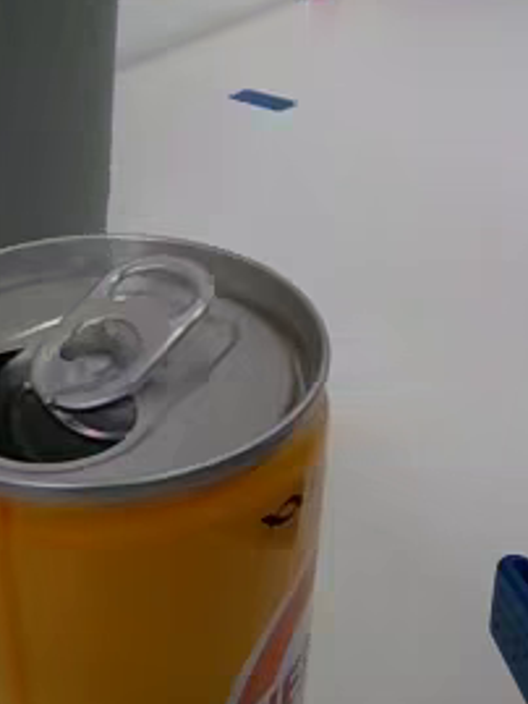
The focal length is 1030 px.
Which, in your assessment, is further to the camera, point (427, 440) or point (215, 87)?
point (215, 87)

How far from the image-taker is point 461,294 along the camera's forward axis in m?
0.401

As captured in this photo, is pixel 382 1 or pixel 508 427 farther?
pixel 382 1

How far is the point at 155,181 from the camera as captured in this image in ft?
1.580

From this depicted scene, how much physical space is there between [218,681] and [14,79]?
0.249 m

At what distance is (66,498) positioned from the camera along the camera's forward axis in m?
0.094

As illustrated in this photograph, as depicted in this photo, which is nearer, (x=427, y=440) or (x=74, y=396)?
(x=74, y=396)

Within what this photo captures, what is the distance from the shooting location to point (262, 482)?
4.06 inches

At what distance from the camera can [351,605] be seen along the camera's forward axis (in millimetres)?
265

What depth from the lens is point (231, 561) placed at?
0.105 m

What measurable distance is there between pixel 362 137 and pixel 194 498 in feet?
1.495

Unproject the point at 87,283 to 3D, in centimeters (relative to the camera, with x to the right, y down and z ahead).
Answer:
(-2.2, -0.9, 12.8)

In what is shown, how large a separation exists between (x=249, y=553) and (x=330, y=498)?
7.64 inches

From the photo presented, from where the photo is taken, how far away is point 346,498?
298mm

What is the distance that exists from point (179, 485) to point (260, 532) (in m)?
0.013

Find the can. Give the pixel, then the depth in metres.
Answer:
[108,652], 0.105 metres

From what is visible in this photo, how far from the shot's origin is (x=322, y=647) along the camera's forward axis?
0.830 ft

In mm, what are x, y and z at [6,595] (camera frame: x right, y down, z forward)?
(-26, 24, 101)
